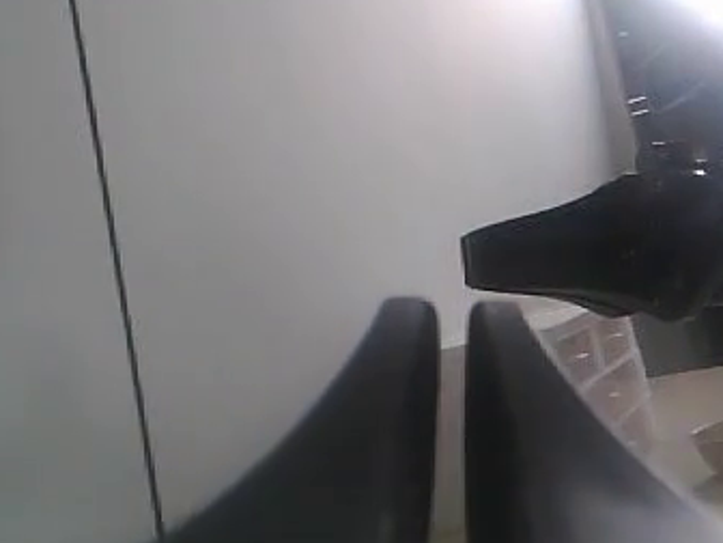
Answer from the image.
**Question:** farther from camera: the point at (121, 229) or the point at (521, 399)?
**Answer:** point at (121, 229)

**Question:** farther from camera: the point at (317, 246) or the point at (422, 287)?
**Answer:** point at (422, 287)

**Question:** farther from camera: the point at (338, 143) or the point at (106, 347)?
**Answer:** point at (338, 143)

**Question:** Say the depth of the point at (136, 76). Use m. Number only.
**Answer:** 1.029

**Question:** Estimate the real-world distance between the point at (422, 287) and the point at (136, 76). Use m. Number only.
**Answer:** 0.572

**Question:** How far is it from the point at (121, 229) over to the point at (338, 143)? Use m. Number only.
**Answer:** 0.376

